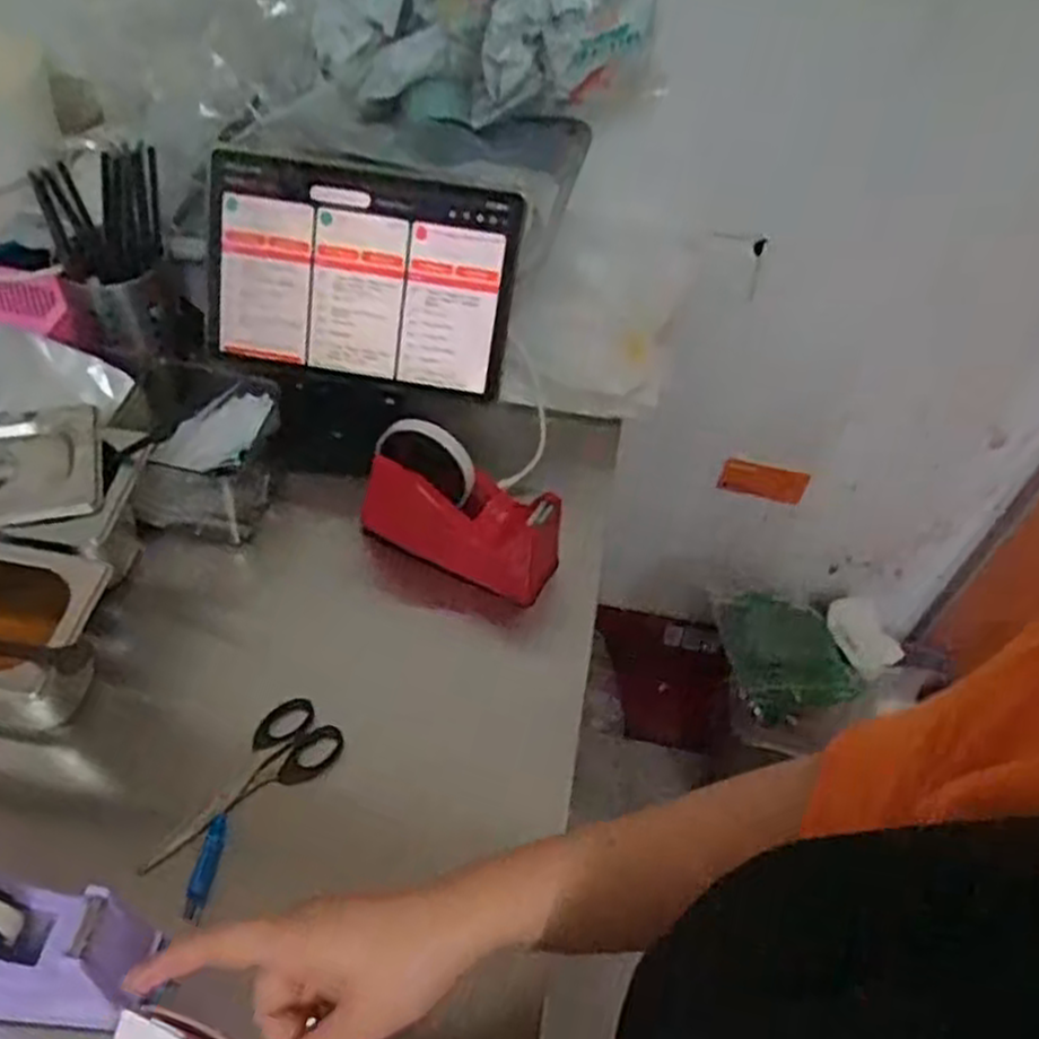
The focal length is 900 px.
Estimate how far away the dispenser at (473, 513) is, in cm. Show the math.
Edges: (370, 464), (558, 557)
True size parallel to the image plane ≈ 16.1 cm
Size in pixels = √((558 - 370)² + (557 - 464)²) = 210 px
Distance = focal length × true size / size in pixels = 900 × 16.1 / 210 = 69.0 cm
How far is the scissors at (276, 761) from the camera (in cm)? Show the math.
Edges: (312, 704), (141, 875)
True size parallel to the image plane ≈ 16.3 cm
Size in pixels = √((312 - 141)² + (875 - 704)²) = 242 px
Distance = focal length × true size / size in pixels = 900 × 16.3 / 242 = 60.6 cm
